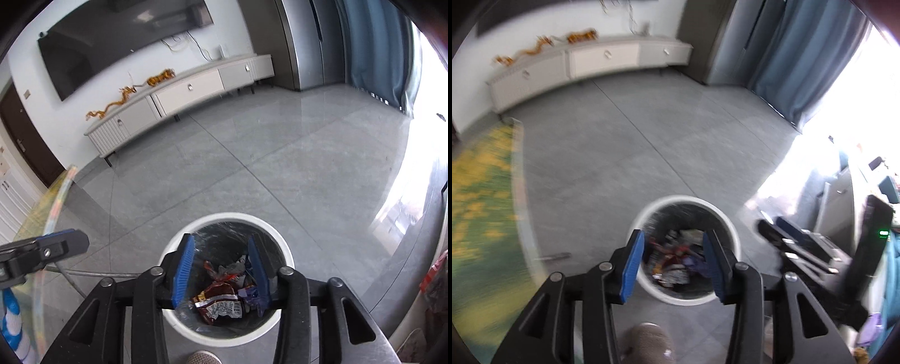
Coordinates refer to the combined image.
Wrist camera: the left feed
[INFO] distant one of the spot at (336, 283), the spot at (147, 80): The spot at (147, 80)
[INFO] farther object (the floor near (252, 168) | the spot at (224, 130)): The spot at (224, 130)
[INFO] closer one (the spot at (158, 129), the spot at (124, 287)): The spot at (124, 287)
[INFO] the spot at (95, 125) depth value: 1027 mm
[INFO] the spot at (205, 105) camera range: 1517 mm
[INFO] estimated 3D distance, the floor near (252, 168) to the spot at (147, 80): 1194 mm
